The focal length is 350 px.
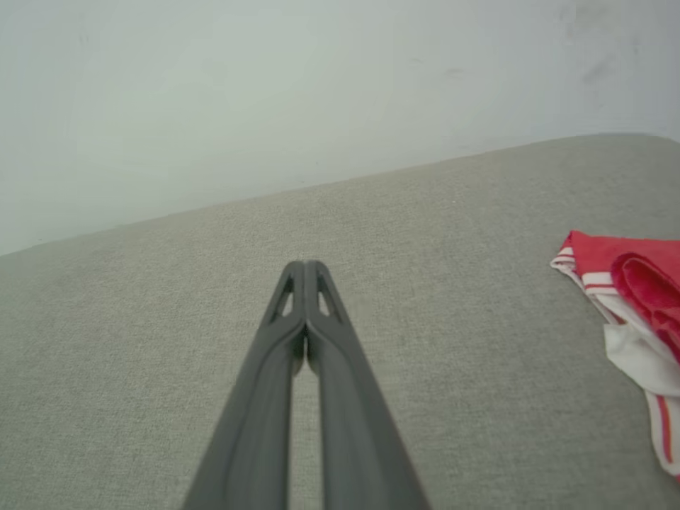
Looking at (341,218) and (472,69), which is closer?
(341,218)

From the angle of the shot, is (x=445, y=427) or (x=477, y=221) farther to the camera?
(x=477, y=221)

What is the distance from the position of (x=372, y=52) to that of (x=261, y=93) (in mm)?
181

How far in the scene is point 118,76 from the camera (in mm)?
528

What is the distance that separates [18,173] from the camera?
633 millimetres

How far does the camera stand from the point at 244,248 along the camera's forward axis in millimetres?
364

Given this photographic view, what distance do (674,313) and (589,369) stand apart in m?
0.049

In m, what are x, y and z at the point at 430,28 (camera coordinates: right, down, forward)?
(0.127, -0.320, 0.497)

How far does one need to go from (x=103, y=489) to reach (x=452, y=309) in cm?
24.9

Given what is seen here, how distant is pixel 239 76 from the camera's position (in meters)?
0.531

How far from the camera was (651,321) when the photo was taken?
19.0 centimetres

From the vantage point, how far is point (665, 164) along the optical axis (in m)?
0.345

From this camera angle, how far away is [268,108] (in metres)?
0.560

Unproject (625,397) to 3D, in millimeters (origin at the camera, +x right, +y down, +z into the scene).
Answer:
(147, 73, 190)

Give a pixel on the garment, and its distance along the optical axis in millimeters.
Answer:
(679, 319), 174 millimeters

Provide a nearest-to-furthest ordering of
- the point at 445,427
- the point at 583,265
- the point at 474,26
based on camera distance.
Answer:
the point at 445,427
the point at 583,265
the point at 474,26

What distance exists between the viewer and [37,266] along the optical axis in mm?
466

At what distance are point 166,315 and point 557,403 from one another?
0.289 meters
